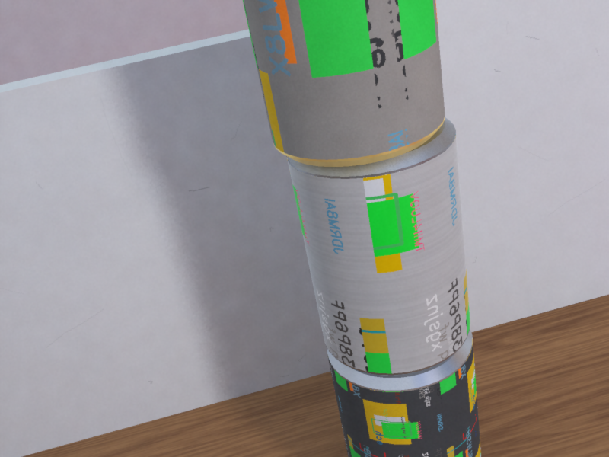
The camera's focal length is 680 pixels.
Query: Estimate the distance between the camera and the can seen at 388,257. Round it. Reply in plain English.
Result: The distance between the lens and the can seen at 388,257 is 0.28 metres.
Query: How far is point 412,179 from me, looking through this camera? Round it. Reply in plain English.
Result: The depth of point 412,179 is 0.27 metres.
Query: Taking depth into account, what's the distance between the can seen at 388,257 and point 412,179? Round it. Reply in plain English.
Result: The direct distance between the can seen at 388,257 and point 412,179 works out to 0.04 metres.
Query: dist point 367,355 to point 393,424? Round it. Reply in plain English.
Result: Point 367,355 and point 393,424 sit about 0.04 metres from each other.
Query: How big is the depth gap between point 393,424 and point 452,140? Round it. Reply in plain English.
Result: Subtracting the depth of point 452,140 from that of point 393,424 gives 0.05 metres.
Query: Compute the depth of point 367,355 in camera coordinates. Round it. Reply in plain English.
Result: Point 367,355 lies at roughly 0.31 metres from the camera.
